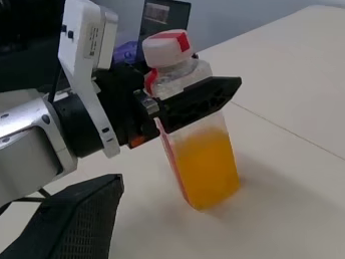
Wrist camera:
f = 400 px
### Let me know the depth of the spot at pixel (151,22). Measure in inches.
The depth is 40.7 in.

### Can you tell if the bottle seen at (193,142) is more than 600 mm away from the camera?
No

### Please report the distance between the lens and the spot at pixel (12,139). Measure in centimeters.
26.9 cm or so.

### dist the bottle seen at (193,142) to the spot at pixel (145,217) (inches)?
roughly 3.6 in

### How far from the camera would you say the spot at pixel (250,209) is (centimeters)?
It's roughly 35.1 cm from the lens.

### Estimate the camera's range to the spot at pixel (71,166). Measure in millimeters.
Looks like 294 mm.

